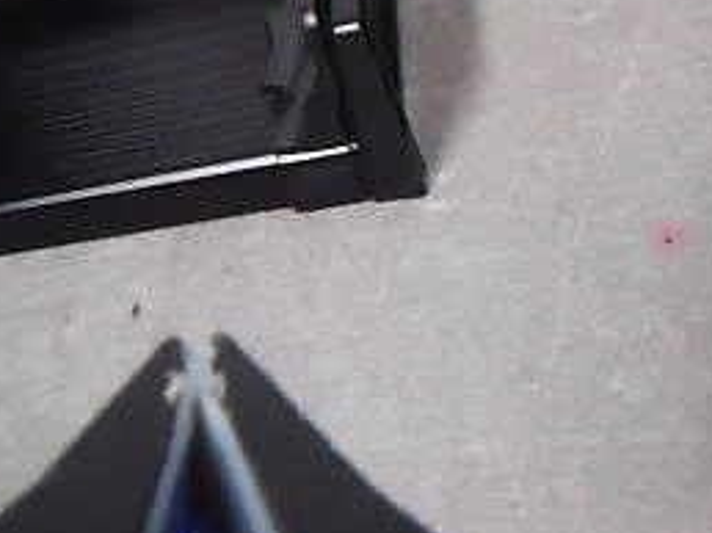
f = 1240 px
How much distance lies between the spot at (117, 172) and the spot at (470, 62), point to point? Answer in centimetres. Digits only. 12.4
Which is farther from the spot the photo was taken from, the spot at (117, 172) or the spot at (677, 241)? spot at (117, 172)
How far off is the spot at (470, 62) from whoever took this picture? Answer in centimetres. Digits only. 40.9
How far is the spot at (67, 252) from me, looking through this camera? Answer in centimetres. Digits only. 41.2
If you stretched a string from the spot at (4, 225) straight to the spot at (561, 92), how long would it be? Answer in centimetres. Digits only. 18.5
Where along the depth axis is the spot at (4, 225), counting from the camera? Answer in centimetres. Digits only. 40.6
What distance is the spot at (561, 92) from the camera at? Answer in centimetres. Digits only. 39.3
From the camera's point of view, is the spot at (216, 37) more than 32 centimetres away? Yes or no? Yes.
